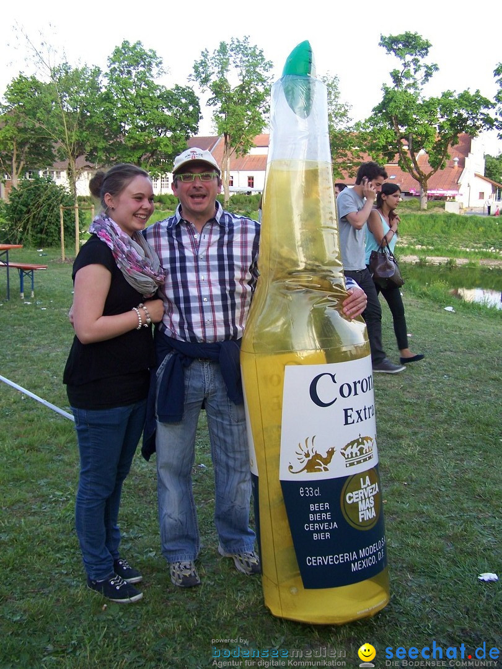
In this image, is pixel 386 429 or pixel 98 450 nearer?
pixel 98 450

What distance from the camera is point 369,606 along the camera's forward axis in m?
2.43

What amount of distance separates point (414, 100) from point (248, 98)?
13.1 m

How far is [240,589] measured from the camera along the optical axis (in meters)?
2.84

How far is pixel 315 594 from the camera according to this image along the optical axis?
2.38 meters

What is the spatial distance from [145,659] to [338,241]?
6.18ft

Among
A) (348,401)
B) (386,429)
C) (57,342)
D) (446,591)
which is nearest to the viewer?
(348,401)

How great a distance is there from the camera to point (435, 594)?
109 inches

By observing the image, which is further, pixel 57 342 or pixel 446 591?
pixel 57 342

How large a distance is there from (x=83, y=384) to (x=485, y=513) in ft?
8.05

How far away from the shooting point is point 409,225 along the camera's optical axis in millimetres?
34469

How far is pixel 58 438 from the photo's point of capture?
14.9 ft

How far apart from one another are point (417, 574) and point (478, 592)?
288mm

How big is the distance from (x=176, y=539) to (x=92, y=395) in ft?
2.82

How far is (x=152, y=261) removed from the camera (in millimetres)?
2615

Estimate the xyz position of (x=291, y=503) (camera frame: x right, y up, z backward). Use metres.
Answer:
(0.16, -0.66, -2.35)

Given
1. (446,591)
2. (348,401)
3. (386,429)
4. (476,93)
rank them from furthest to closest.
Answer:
(476,93) → (386,429) → (446,591) → (348,401)

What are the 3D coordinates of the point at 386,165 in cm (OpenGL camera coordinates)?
(1171, 1465, -5166)

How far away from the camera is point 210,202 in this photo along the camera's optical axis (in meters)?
2.66

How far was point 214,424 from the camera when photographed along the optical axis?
2.86 m

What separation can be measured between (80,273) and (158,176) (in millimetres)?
44368

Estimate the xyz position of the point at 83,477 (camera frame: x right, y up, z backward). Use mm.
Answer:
(-747, -639, -2674)

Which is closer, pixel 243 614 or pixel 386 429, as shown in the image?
pixel 243 614
